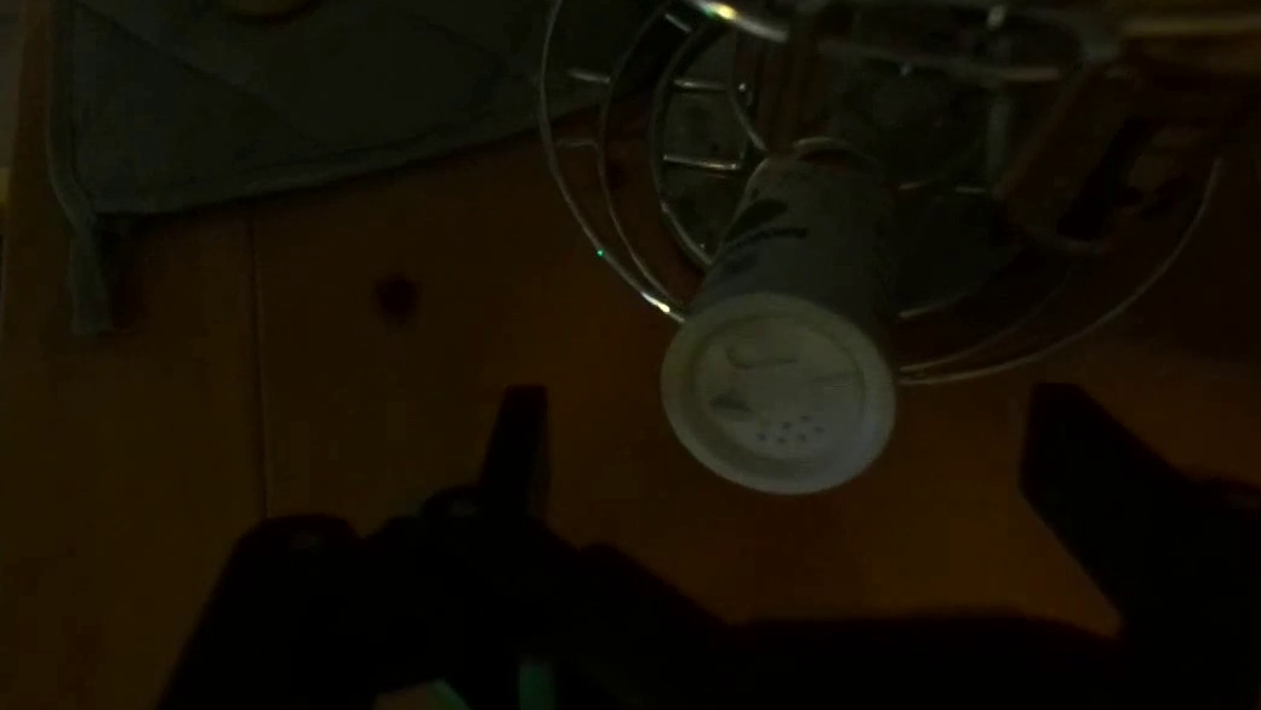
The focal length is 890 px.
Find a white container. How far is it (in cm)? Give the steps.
Location: (779, 365)
Edge pixels: (684, 323), (891, 319)
Span in the image = √((891 - 684)² + (323 - 319)²) = 207 px
Actual span ≈ 3.7 cm
Distance = focal length · actual span / span in the image = 890 · 3.7 / 207 = 15.9 cm
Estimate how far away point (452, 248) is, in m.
0.271
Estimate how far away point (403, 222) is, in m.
0.276
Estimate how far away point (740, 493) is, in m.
0.237
